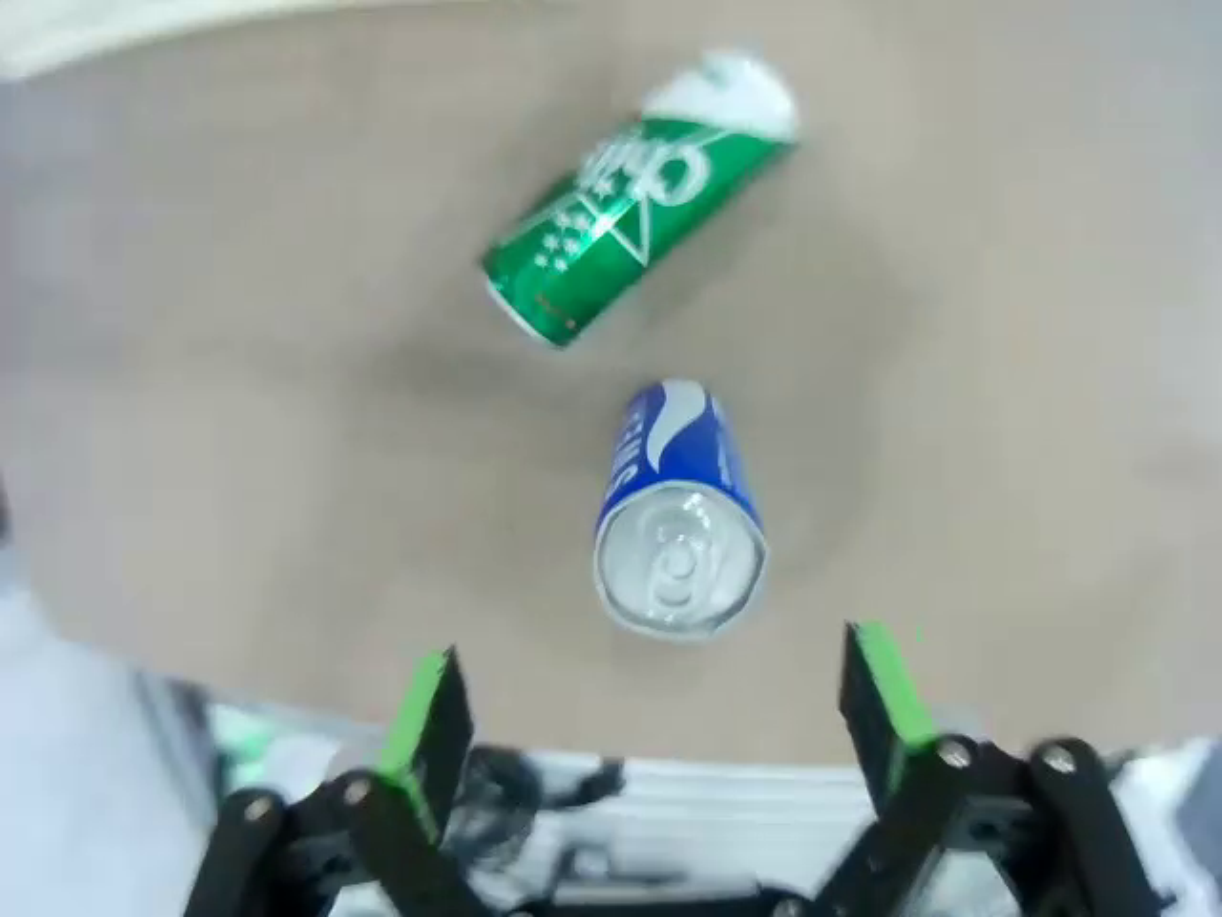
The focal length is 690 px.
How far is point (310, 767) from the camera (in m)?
0.55
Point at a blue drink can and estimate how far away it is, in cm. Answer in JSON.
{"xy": [680, 553], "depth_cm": 19.6}
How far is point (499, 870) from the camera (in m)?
0.61
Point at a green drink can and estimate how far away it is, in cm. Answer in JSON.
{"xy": [718, 123], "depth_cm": 22.6}
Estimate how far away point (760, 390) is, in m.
0.31
